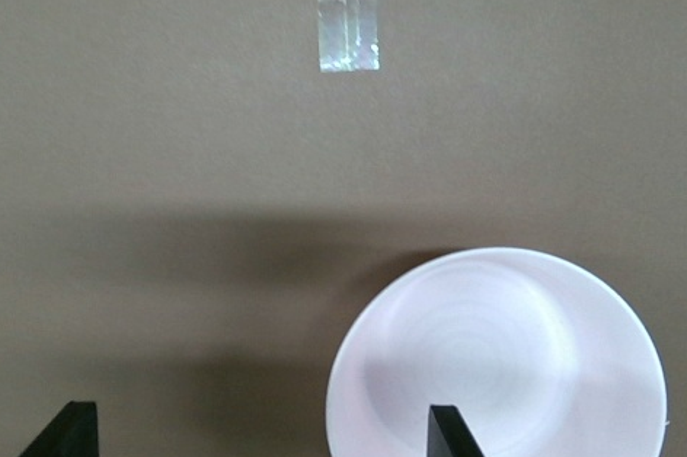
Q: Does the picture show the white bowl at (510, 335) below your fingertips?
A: No.
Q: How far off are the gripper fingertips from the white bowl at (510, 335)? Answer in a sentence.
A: Measured from the fingertips, the white bowl at (510, 335) is 12.0 centimetres away.
